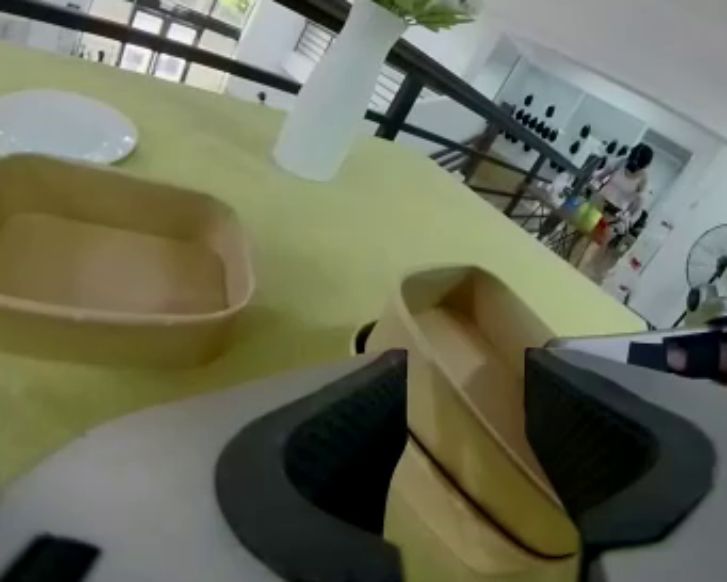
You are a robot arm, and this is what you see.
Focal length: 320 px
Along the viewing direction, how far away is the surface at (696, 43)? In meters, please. 1.38
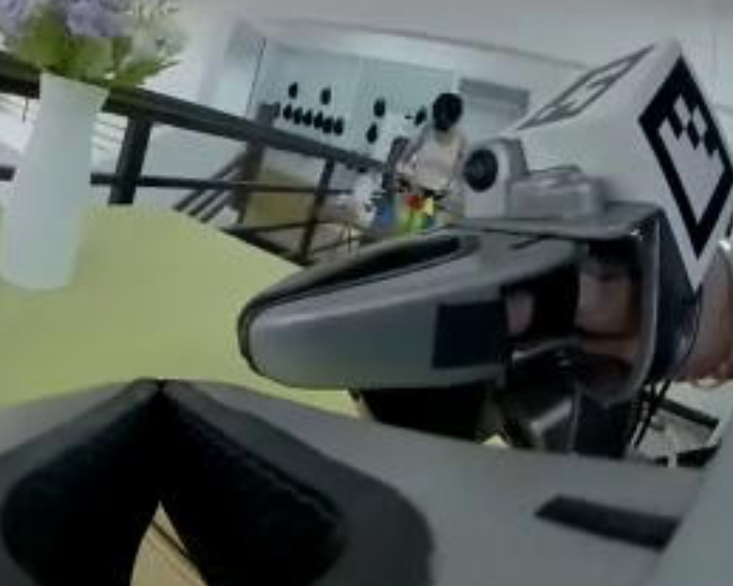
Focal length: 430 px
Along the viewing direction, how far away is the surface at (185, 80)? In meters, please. 4.06
